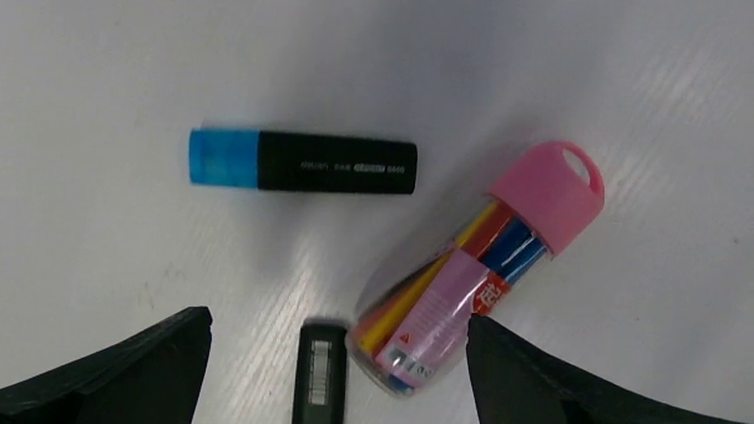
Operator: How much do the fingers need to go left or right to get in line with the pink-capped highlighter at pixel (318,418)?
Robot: Left by 1.3 cm
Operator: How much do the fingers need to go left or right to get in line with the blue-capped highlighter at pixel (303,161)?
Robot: Left by 1.8 cm
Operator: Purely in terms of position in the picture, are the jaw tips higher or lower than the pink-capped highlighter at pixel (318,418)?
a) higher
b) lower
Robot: a
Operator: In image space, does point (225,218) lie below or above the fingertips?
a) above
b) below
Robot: a
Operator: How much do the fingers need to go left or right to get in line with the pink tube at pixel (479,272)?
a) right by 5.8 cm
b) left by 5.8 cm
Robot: a
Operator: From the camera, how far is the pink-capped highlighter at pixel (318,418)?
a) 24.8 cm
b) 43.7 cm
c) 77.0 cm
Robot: a
